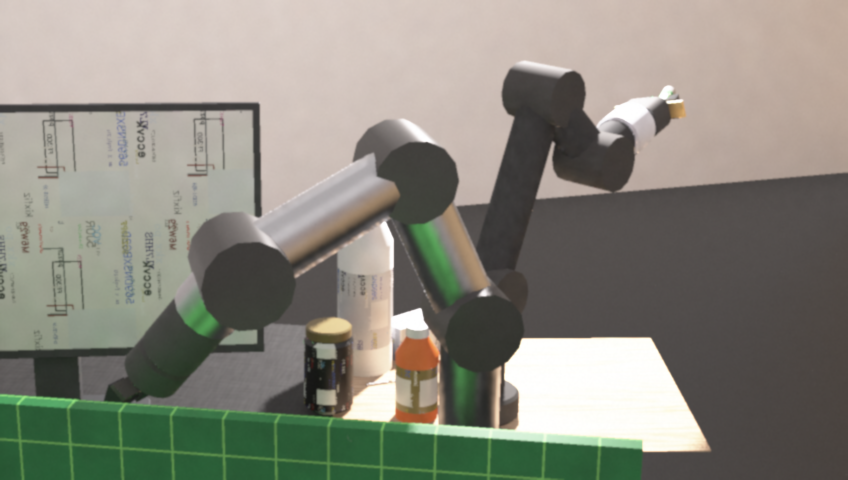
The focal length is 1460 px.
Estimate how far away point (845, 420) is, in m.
3.48
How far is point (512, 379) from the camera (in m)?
2.02
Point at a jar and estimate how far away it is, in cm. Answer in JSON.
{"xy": [328, 365], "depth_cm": 187.9}
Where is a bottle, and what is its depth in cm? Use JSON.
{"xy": [368, 299], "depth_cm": 198.9}
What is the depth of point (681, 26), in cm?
517.0
